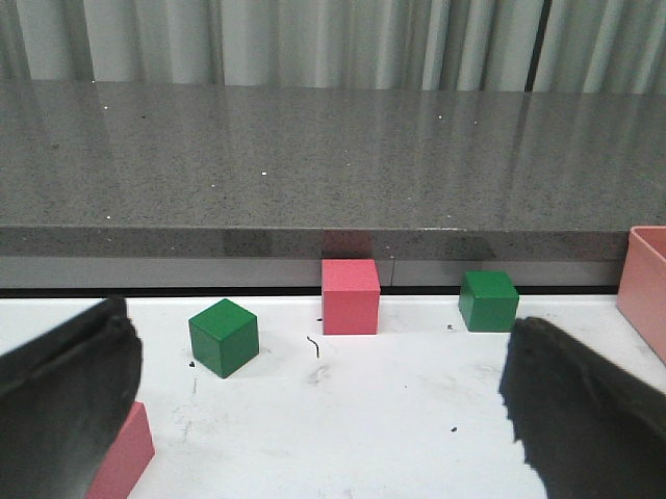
Based on the image, is the pink cube at (350, 281) more than 20 mm across?
(A) No (B) Yes
Answer: (B)
Relative position in the image: is the pink bin at (641, 295) right or left of the pink cube at (350, 281)?
(A) left (B) right
Answer: (B)
